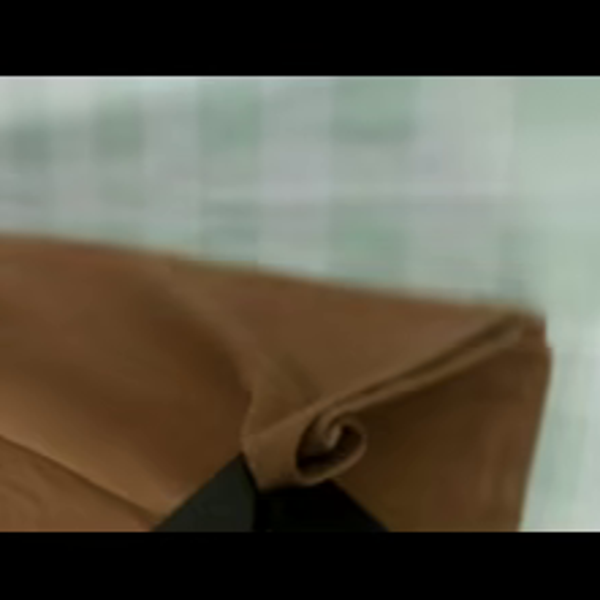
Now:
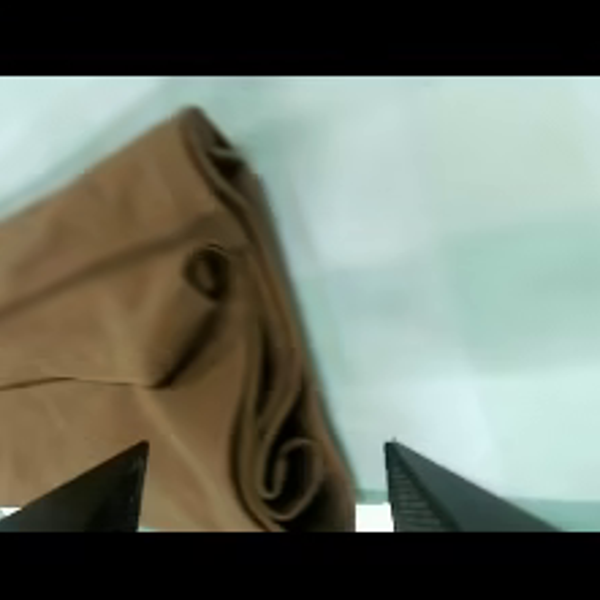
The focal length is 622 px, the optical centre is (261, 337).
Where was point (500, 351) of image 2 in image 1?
out of view
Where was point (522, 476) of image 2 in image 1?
out of view
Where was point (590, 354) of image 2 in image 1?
out of view
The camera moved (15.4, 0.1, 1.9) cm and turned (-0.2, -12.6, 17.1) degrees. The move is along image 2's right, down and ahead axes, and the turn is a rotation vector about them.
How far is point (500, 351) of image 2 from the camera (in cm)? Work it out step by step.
Same point in image 1: out of view, so can't triangulate
Depth ≈ 18.3 cm
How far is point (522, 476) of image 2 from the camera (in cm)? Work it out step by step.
Same point in image 1: out of view, so can't triangulate
Depth ≈ 19.0 cm
